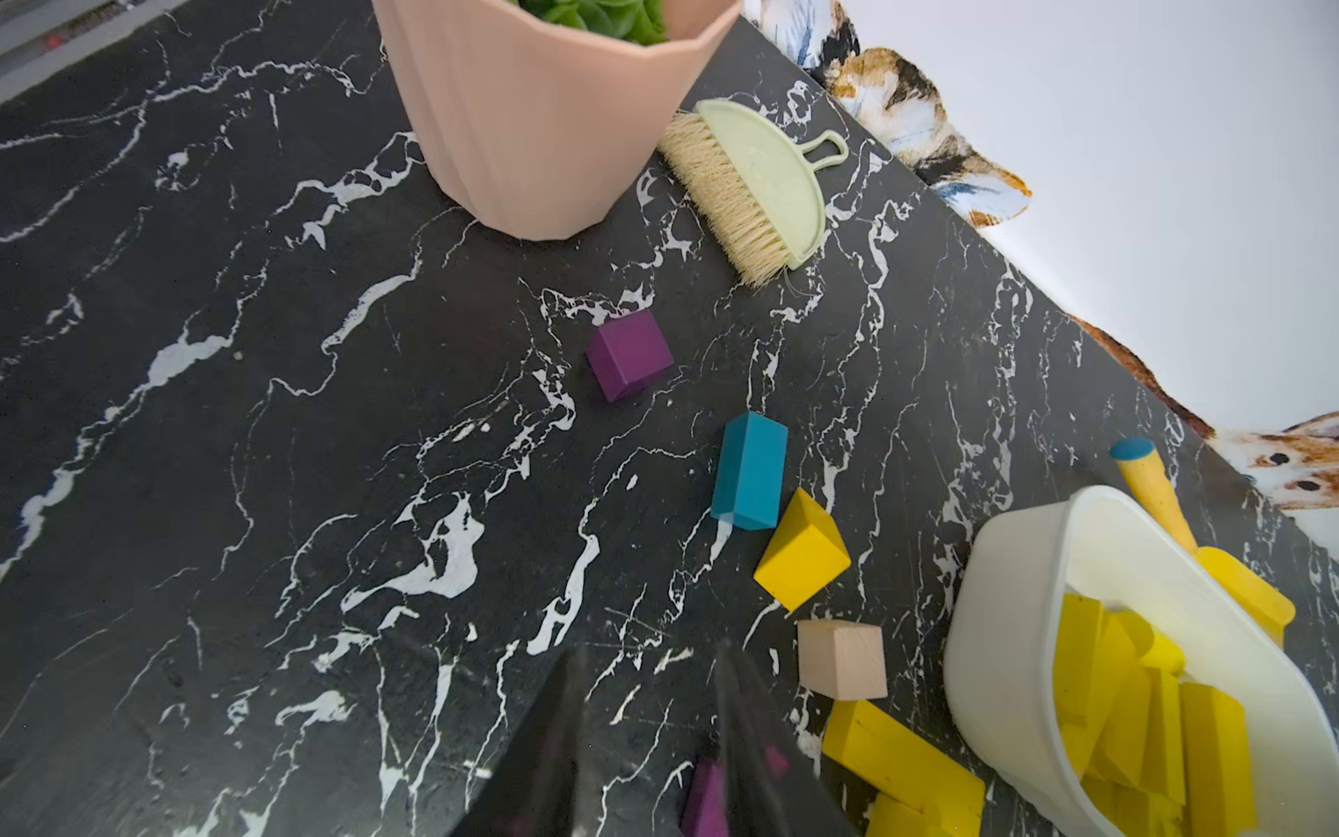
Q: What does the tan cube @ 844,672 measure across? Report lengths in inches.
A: 1.5in
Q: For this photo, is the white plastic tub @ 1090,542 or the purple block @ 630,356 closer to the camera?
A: the purple block
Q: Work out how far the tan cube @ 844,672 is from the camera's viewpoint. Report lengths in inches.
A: 8.5in
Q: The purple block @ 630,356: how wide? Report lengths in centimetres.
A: 3.7cm
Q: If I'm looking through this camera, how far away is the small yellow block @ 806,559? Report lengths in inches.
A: 9.2in
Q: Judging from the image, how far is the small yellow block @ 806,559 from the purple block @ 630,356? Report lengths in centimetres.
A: 12.9cm
